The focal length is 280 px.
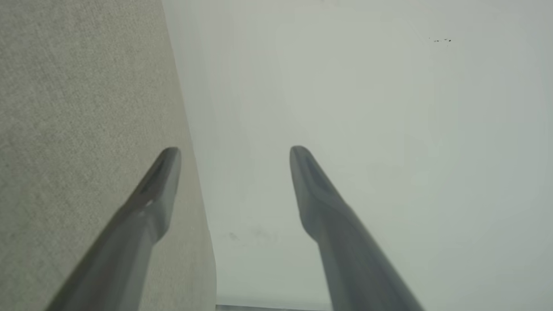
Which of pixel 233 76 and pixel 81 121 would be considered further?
pixel 233 76

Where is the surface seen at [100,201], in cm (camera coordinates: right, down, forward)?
(-11.9, 3.2, 17.8)

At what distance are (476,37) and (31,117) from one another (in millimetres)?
667

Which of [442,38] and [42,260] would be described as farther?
[442,38]

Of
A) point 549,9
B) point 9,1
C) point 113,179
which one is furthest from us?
point 549,9

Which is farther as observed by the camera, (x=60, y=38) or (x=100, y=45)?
(x=100, y=45)

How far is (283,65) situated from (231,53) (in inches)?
4.11

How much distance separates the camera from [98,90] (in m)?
0.172

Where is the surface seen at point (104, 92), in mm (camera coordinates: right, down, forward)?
(-119, -44, 178)

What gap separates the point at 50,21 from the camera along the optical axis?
5.13 inches

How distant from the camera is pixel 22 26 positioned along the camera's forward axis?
0.115 metres

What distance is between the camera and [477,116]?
1.965ft

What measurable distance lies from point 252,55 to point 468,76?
0.422 meters

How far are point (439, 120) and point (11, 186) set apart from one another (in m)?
0.670

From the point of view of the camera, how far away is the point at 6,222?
0.115 metres

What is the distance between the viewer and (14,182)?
118 mm

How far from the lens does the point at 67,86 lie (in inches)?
5.72

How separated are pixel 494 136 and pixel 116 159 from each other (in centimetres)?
71.5

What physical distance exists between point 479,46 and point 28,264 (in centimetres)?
69.9

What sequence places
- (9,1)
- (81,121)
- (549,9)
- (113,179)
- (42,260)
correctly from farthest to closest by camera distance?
(549,9), (113,179), (81,121), (42,260), (9,1)

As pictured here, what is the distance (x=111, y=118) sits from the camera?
187 mm

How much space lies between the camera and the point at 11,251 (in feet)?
0.387

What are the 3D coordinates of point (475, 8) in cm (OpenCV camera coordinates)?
(35.3, -26.0, 50.2)
